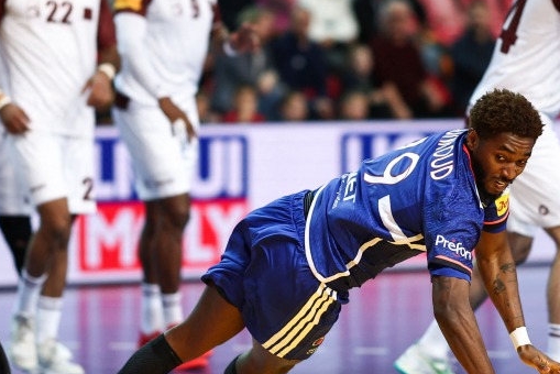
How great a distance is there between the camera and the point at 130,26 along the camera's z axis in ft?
31.3

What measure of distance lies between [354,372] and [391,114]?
6.39 m

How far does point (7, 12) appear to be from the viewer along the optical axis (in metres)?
9.06

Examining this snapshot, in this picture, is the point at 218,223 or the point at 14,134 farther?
the point at 218,223

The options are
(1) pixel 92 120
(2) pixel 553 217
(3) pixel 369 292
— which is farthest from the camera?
(3) pixel 369 292

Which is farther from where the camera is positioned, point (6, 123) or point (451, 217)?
point (6, 123)

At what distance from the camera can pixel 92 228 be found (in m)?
13.4

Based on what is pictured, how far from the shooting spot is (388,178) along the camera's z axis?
615cm

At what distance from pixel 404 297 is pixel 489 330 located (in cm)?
192

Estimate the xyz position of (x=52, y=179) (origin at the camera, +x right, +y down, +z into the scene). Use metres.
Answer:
(-1.14, -0.04, 8.94)

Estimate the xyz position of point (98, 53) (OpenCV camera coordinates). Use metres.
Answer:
(-0.95, -0.70, 9.30)

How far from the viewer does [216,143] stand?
13862 millimetres

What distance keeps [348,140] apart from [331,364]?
5192 mm

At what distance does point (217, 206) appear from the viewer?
13850mm

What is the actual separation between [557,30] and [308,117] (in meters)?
7.15

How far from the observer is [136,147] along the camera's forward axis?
9.71 metres

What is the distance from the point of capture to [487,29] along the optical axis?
1627cm

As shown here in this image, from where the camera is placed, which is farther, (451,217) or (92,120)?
(92,120)

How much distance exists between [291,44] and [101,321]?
197 inches

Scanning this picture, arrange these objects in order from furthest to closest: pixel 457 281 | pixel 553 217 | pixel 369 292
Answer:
pixel 369 292 > pixel 553 217 > pixel 457 281

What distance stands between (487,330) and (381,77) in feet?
17.4

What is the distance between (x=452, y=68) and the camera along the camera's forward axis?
1639 cm

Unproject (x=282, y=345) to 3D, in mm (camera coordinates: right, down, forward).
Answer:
(7, 556, 6261)
